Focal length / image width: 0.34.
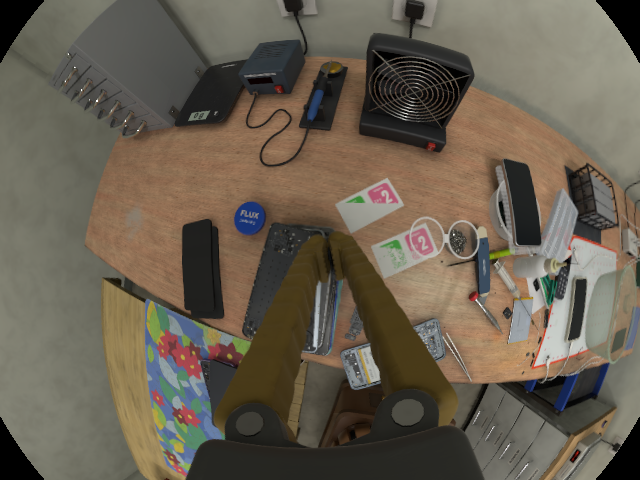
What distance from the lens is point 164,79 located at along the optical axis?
1.095 feet

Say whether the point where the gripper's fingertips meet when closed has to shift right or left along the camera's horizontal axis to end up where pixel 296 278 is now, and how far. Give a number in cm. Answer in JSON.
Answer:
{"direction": "left", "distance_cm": 2.7}

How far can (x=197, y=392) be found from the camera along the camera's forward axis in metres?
0.322

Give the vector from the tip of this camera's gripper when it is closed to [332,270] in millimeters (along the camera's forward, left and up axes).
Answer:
(-13, -3, -17)

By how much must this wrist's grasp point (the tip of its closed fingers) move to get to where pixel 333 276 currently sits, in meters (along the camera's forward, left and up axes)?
(-0.013, -0.004, -0.023)

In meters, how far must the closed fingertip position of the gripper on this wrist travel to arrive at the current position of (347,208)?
0.124

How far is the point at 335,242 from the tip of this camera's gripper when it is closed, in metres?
0.026

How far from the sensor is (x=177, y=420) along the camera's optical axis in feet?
1.042

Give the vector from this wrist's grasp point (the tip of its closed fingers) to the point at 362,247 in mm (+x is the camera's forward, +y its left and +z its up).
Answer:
(92, -53, 3)

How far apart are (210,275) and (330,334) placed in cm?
22.1

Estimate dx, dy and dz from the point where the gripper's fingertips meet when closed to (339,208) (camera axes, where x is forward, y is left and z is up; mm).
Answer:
(103, -20, 62)

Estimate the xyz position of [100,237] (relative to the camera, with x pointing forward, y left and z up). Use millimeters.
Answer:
(425, 657, 7)

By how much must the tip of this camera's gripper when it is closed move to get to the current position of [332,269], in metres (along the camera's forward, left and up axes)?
(-0.013, -0.003, -0.016)

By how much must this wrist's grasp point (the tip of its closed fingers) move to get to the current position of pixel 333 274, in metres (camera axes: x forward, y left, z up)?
(-0.013, -0.004, -0.021)

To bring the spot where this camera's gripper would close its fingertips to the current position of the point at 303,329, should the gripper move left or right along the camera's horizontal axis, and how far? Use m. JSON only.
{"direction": "left", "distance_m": 0.020}

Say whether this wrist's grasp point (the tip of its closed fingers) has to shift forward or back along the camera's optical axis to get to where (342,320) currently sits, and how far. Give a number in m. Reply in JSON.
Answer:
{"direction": "forward", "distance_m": 0.080}

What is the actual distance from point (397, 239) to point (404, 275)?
0.181 ft

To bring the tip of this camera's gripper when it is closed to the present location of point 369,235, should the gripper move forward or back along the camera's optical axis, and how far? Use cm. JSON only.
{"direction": "forward", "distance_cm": 9.3}

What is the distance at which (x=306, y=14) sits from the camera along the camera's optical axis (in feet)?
0.968
